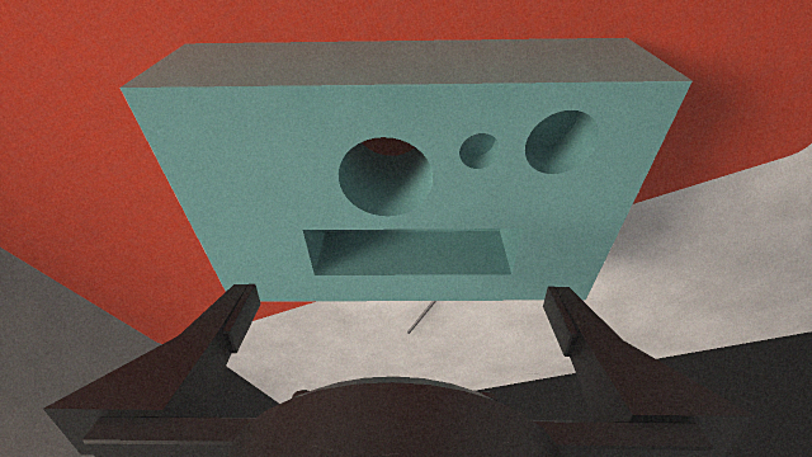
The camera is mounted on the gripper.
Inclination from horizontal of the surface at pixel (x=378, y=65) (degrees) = 90
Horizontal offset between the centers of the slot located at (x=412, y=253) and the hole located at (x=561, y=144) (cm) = 8.8
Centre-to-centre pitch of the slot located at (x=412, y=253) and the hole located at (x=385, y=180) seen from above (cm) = 4.8
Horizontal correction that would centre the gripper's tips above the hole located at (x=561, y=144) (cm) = 6.9
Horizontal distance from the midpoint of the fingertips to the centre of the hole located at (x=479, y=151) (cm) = 3.8
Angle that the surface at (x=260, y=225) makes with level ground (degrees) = 0
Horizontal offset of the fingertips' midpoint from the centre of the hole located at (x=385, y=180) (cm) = 1.0
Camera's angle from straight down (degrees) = 42
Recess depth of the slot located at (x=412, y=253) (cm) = 3.6
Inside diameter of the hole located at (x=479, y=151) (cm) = 1.7
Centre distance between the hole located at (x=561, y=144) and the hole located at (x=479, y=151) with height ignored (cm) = 3.3
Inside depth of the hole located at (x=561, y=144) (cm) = 2.4
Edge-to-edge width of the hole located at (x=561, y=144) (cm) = 2.9
